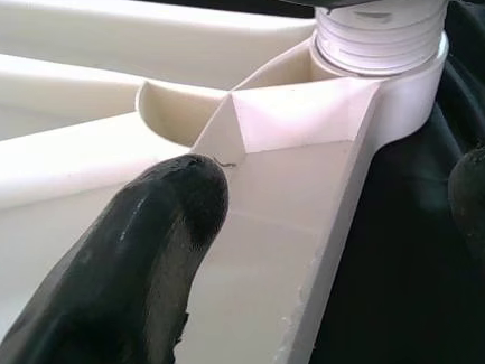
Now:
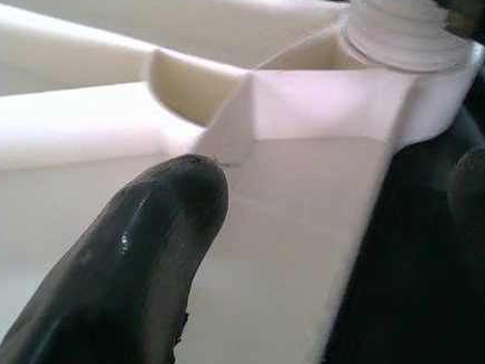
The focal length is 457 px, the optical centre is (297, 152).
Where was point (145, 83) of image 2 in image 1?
[137, 113]
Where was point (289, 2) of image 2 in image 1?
[264, 25]
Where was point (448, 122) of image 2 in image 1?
[423, 118]
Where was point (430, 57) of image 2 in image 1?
[397, 60]
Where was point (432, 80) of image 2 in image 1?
[402, 80]
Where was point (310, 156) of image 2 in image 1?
[296, 164]
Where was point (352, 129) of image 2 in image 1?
[332, 134]
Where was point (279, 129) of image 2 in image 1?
[264, 142]
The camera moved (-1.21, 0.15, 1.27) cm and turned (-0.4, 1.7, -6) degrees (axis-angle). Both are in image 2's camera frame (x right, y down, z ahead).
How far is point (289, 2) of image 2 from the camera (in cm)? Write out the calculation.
Same point in image 1: (264, 25)
Lens distortion: small
Corrected for the turn = (264, 25) rotated by (0.4, -1.7, 6) degrees = (264, 18)
Disparity in x = 264 - 289 = -25 px
Pixels from centre = 264 - 297 = -33 px
Depth = (focal length * move right - pixels from centre * move ahead) / disparity = (457 * (-1.21) - (-33) * 1.27) / (-25) = (-552.97 - (-41.91)) / (-25) = -511.06 / (-25) = 20.4 cm
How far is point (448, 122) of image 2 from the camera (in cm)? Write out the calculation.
Same point in image 1: (423, 118)
Lens distortion: small
Corrected for the turn = (423, 118) rotated by (0.4, -1.7, 6) degrees = (412, 128)
Disparity in x = 412 - 448 = -36 px
Pixels from centre = 412 - 297 = 115 px
Depth = (focal length * move right - pixels from centre * move ahead) / disparity = (457 * (-1.21) - 115 * 1.27) / (-36) = (-552.97 - 146.05) / (-36) = -699.02 / (-36) = 19.4 cm
